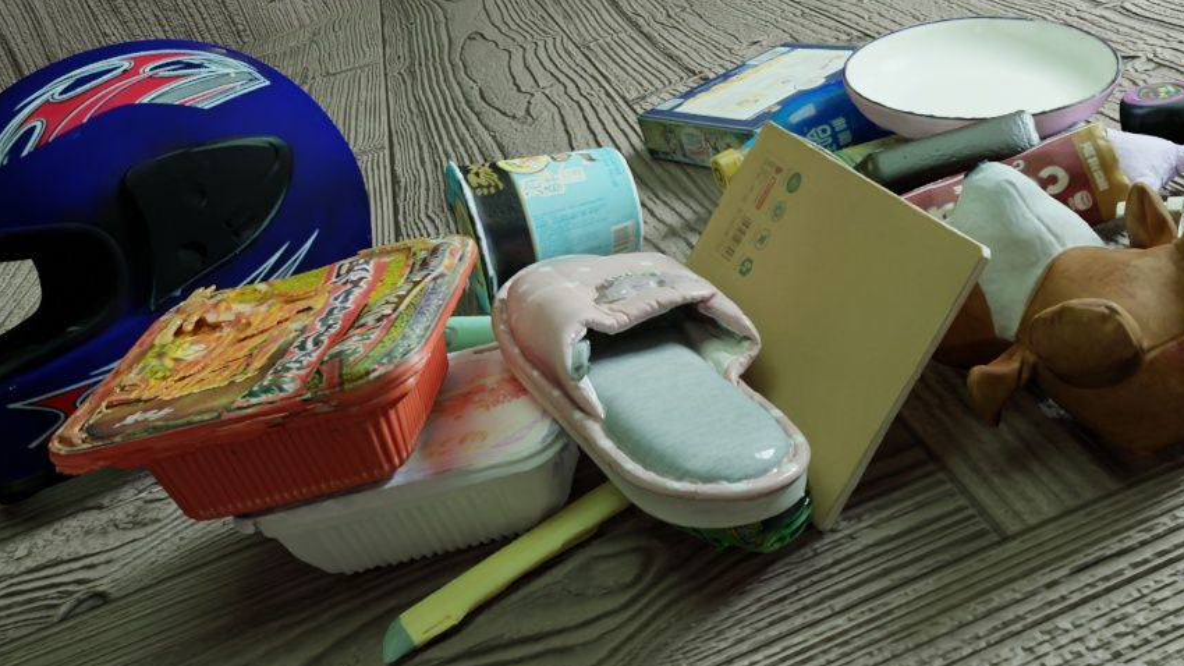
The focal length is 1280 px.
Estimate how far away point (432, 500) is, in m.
0.642
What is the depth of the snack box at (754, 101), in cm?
110.1
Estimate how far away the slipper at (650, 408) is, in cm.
62.6
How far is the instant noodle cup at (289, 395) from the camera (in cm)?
64.0
